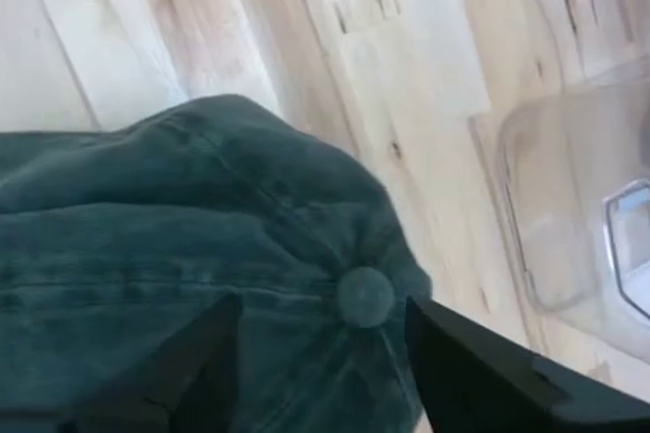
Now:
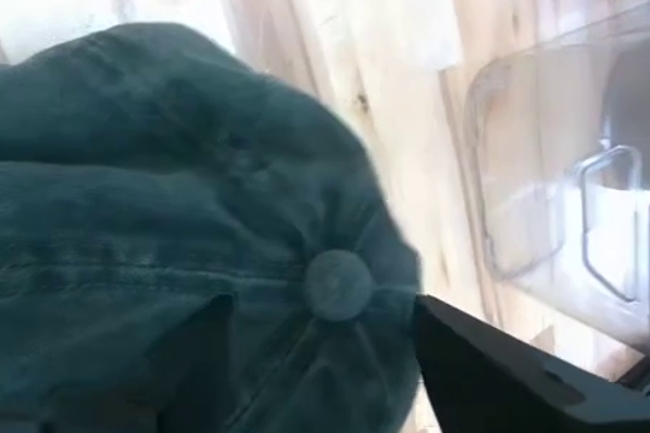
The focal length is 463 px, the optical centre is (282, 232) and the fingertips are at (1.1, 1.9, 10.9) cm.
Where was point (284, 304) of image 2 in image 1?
[319, 316]
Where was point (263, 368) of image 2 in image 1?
[302, 370]
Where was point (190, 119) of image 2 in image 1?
[244, 170]
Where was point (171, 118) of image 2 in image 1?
[228, 169]
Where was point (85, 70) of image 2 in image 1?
[164, 137]
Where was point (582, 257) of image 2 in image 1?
[618, 288]
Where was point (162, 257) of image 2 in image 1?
[219, 276]
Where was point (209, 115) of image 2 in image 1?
[259, 166]
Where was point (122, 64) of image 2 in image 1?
[191, 131]
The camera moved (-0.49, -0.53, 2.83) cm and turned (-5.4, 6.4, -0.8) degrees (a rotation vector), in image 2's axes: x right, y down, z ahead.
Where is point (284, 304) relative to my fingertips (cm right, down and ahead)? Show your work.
Same point in image 1: (319, 316)
Lens distortion: small
Without the rotation = (319, 316) rotated by (5.4, -6.4, 0.8) degrees = (266, 271)
Parallax in y = 271 - 304 = -33 px
Pixels from centre = 271 - 232 = 39 px
Depth = (focal length * move down - pixels from centre * move ahead) / parallax = (463 * (-0.53) - 39 * 2.83) / (-33) = (-245.39 - 110.37) / (-33) = -355.76 / (-33) = 10.8 cm
Right of the camera = (x - centre x) * depth / focal length = (284 - 282) * 10.8 / 463 = 0.0 cm
Down from the camera = (y - centre y) * depth / focal length = (304 - 232) * 10.8 / 463 = 1.7 cm
From the fingertips = (right, down, depth) - fingertips = (0.0, 1.7, 10.8) - (1.1, 1.9, 10.9) = (-1.1, -0.2, -0.1) cm
Would closing now pinch that exact spot? yes
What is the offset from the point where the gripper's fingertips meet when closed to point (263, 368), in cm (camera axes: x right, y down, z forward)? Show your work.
Same point in image 1: (302, 370)
Lens distortion: small
Without the rotation = (302, 370) rotated by (5.4, -6.4, 0.8) degrees = (249, 324)
Parallax in y = 324 - 368 = -44 px
Pixels from centre = 324 - 232 = 92 px
Depth = (focal length * move down - pixels from centre * move ahead) / parallax = (463 * (-0.53) - 92 * 2.83) / (-44) = (-245.39 - 260.36) / (-44) = -505.75 / (-44) = 11.5 cm
Right of the camera = (x - centre x) * depth / focal length = (263 - 282) * 11.5 / 463 = -0.5 cm
Down from the camera = (y - centre y) * depth / focal length = (368 - 232) * 11.5 / 463 = 3.4 cm
From the fingertips = (right, down, depth) - fingertips = (-0.5, 3.4, 11.5) - (1.1, 1.9, 10.9) = (-1.6, 1.5, 0.6) cm
Would closing now pinch that exact spot? maybe
